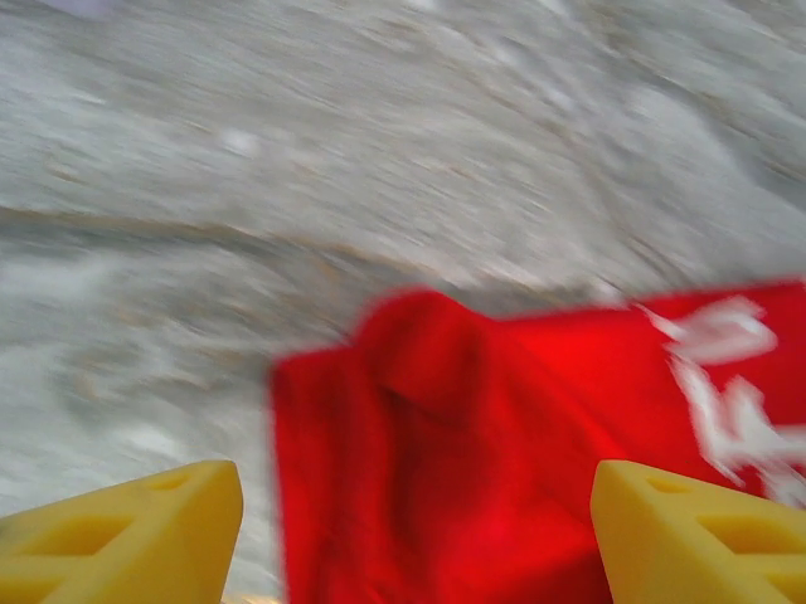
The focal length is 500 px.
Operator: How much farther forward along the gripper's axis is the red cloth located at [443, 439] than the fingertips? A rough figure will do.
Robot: 7 cm ahead.
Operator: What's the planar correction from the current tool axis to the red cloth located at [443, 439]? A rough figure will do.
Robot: The in-plane displacement from the gripper axis to the red cloth located at [443, 439] amounts to 1 cm right and 5 cm down.
